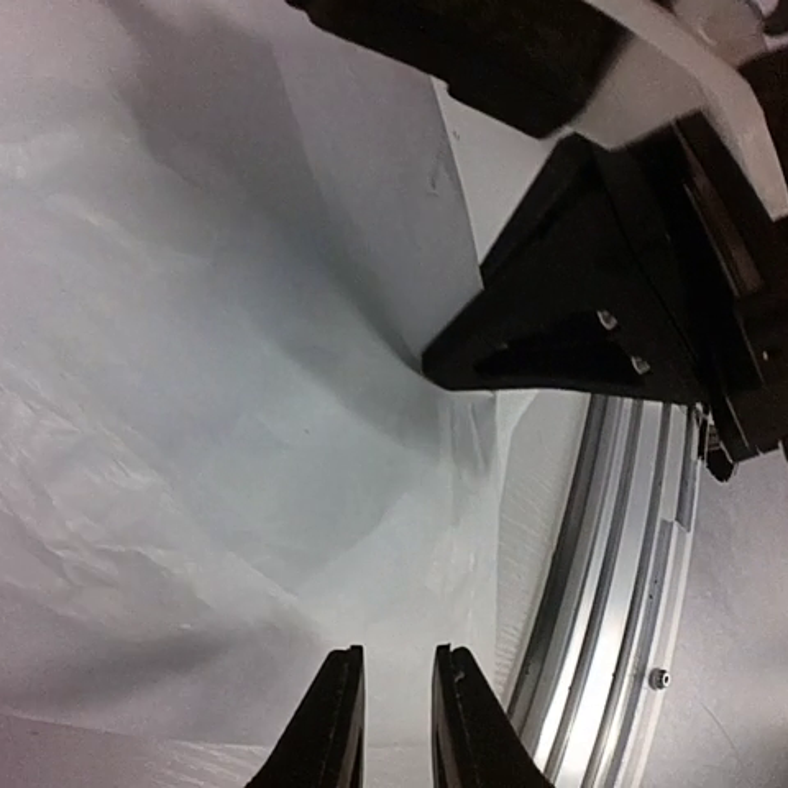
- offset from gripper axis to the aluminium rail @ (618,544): Right by 3.9 inches, down by 3.4 inches.
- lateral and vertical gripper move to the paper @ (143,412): Left by 2.9 inches, up by 0.7 inches.
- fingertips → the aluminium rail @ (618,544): 7.2 inches.
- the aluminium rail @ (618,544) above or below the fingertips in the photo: Above.
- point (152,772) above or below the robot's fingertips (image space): Below.
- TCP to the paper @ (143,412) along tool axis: 2.6 inches.
